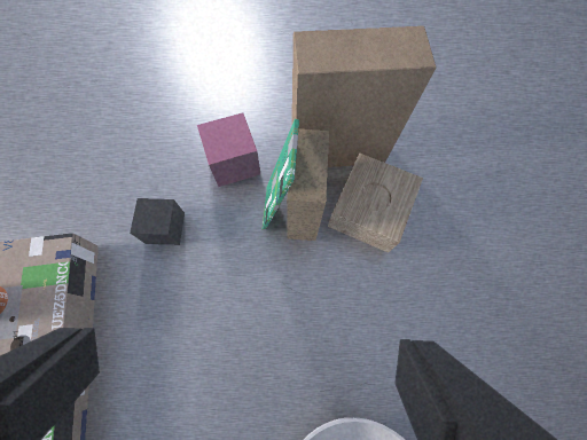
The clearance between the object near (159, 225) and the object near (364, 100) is 14.5 cm.
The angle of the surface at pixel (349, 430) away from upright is 44°.
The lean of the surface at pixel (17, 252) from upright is 90°.
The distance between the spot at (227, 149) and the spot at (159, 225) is 10.9 cm.
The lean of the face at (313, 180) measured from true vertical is 90°.
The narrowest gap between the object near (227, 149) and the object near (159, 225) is 5.1 cm.
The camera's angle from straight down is 20°.
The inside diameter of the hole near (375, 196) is 3.4 cm.
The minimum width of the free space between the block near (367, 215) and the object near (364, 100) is 0.7 cm.
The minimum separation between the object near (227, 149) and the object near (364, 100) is 4.3 cm.
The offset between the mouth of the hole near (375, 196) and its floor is 0.5 cm.
